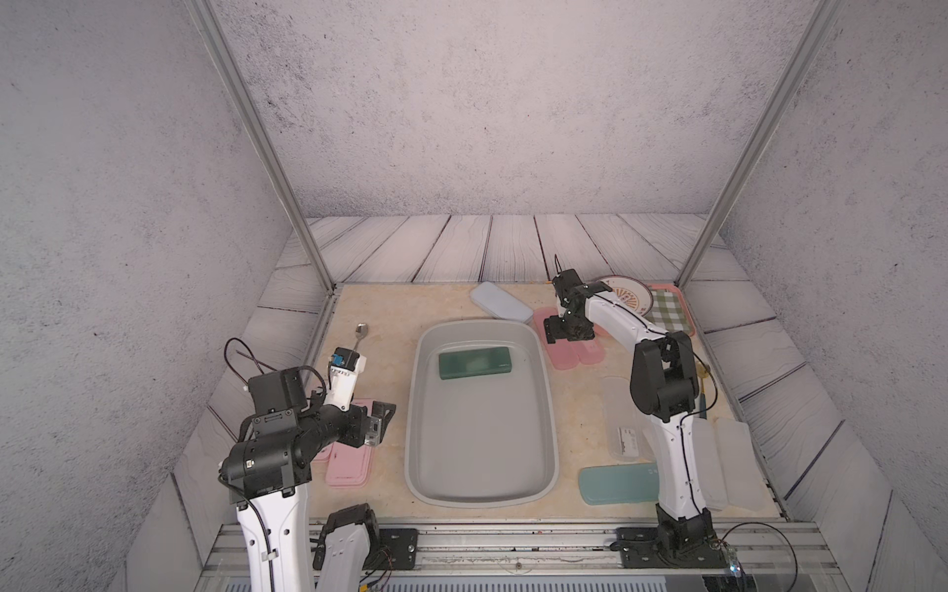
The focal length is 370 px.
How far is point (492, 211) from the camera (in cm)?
107.1
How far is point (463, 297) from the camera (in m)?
1.201
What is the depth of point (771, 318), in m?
0.888
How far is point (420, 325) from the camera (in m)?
1.123
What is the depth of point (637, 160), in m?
0.954
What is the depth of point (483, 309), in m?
1.155
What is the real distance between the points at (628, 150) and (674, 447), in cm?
70.5
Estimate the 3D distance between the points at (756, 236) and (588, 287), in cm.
50.0
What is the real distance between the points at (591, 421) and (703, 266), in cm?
63.9
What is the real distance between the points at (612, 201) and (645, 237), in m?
0.182
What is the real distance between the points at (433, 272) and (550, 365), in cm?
49.3
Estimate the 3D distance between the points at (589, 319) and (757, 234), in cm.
53.4
